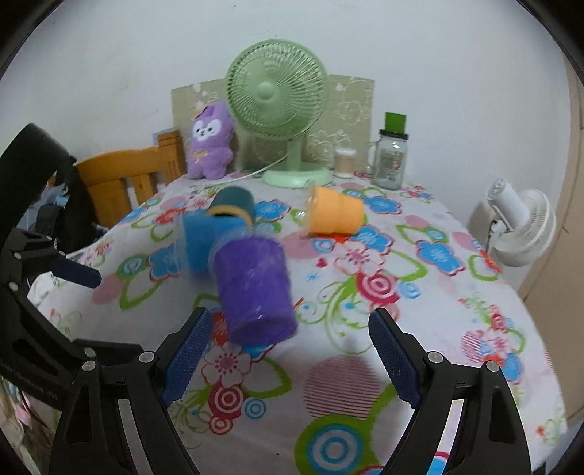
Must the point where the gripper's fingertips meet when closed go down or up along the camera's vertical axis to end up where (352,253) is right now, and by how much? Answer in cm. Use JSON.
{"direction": "up", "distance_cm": 3.2}

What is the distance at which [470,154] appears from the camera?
50.8 cm

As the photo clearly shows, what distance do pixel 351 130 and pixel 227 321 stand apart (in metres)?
0.59

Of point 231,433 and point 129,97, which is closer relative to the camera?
point 231,433

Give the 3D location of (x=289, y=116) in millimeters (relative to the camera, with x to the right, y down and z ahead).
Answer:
(0, -246, 362)

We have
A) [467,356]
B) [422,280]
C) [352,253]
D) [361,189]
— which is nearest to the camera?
[467,356]

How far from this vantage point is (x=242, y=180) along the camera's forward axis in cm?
53.6

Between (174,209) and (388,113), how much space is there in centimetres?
51.1

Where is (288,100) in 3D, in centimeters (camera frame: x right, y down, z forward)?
(-0.3, -26.7, 33.7)

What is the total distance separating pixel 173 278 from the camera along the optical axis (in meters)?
0.24

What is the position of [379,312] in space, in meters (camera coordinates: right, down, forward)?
(0.047, 0.033, 0.109)

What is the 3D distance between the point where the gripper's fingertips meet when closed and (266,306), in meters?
0.03

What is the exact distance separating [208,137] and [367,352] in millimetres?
574

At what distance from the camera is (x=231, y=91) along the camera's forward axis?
36.3 centimetres

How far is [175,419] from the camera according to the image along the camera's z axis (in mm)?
114

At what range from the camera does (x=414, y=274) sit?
24.3cm

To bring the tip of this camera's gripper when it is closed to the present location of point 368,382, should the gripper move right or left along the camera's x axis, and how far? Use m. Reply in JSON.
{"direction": "right", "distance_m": 0.059}

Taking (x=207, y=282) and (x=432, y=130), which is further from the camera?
(x=432, y=130)

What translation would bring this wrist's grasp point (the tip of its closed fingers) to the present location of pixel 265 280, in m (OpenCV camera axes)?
(-0.018, -0.015, 0.029)

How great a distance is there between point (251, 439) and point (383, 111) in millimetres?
705

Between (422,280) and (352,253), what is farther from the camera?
(352,253)

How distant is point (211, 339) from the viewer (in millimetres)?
178

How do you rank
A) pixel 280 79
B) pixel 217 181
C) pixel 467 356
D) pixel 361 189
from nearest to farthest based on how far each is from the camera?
pixel 467 356 < pixel 280 79 < pixel 361 189 < pixel 217 181

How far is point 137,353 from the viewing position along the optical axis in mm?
107

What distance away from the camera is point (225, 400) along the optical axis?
134mm

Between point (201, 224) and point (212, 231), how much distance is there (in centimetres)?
1.5

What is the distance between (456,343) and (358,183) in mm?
440
